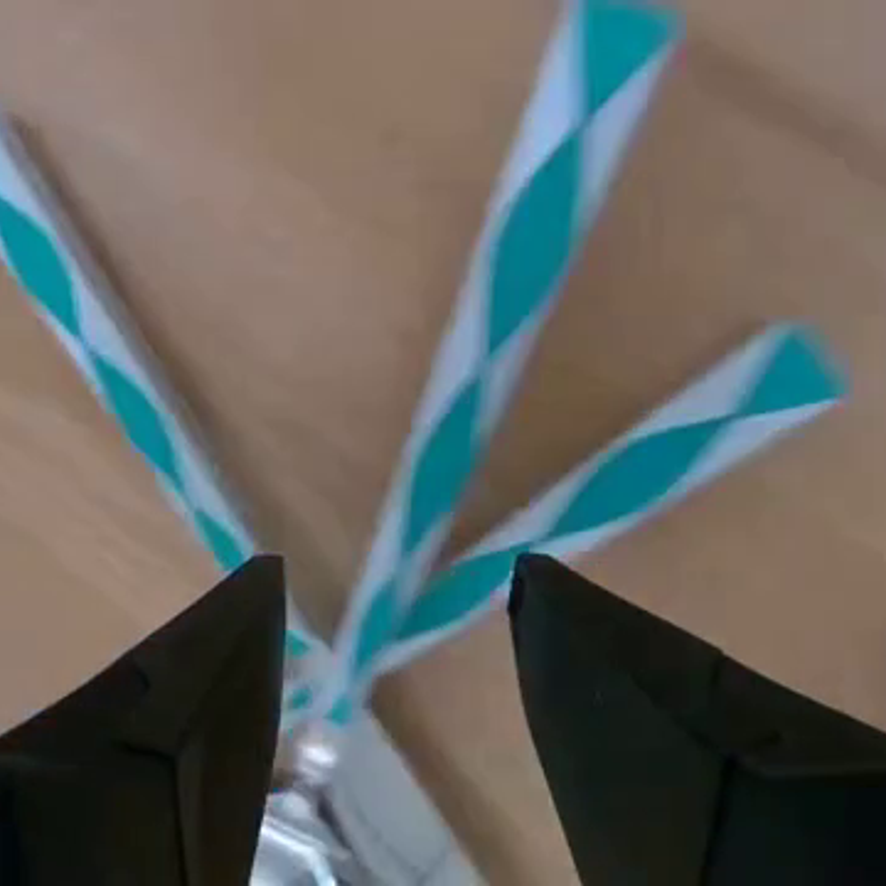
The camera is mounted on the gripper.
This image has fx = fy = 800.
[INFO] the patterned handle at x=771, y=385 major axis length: 8 cm
